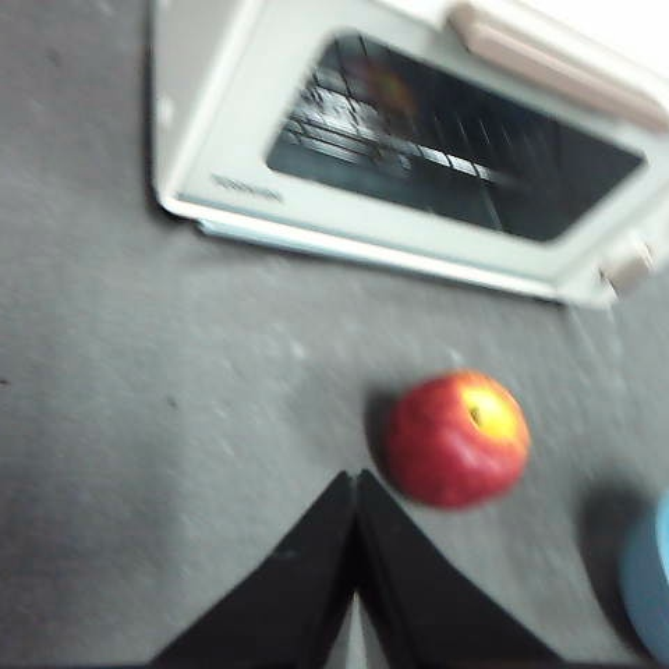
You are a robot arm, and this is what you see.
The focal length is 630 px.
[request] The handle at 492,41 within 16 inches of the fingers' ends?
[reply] yes
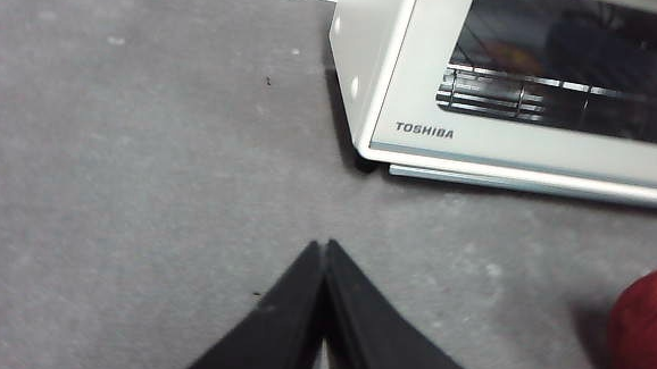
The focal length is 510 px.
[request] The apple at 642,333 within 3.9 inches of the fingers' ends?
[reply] no
